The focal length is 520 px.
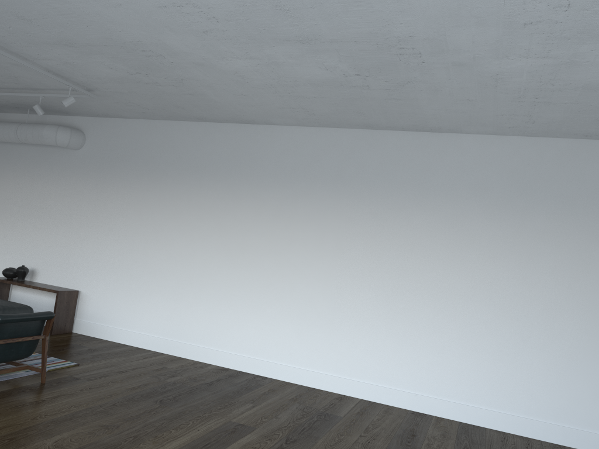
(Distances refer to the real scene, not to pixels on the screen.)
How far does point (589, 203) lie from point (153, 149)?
5.60 metres

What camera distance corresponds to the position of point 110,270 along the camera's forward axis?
7.49m

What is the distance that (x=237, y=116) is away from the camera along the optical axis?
21.9 feet

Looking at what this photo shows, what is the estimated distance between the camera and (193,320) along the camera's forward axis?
696cm

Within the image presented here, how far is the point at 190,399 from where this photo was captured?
518 centimetres

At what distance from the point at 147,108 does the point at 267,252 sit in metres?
2.50

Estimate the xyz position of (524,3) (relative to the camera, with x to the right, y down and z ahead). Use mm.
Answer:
(1333, -1309, 3075)

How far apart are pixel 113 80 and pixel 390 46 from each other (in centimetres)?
336

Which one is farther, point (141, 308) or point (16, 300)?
point (16, 300)

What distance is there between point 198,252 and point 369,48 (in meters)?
3.99

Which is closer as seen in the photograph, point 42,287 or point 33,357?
point 33,357

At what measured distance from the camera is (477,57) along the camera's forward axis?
3.91 metres

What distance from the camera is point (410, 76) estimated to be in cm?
448

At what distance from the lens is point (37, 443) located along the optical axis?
366 centimetres

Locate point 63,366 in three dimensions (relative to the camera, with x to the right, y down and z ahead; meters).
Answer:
(-2.59, 1.56, 5.69)

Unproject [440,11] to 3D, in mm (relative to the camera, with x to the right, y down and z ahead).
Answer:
(894, -1355, 3298)

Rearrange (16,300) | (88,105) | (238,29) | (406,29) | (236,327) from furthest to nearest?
(16,300), (88,105), (236,327), (238,29), (406,29)

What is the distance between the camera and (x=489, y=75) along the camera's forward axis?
4206mm

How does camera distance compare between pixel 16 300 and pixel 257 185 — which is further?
pixel 16 300

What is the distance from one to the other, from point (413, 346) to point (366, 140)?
8.30ft

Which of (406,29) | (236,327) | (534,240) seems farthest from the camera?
(236,327)

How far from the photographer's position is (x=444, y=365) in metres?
5.82

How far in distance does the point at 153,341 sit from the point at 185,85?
11.6 ft
